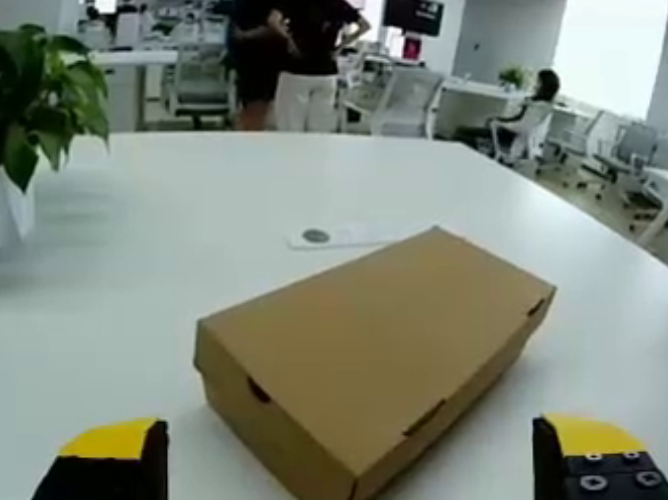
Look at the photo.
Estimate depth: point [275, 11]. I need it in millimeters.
The picture puts point [275, 11] at a depth of 2335 millimetres.
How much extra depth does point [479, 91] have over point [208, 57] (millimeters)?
From the viewpoint, point [479, 91] is farther than point [208, 57] by approximately 835 millimetres.
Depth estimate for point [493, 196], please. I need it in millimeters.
The distance from the camera to point [493, 196] comes out to 898 millimetres.
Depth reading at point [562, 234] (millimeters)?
The range from the camera to point [562, 234] is 759 millimetres.
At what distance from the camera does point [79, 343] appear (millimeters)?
In camera coordinates, point [79, 343] has a depth of 356 millimetres.
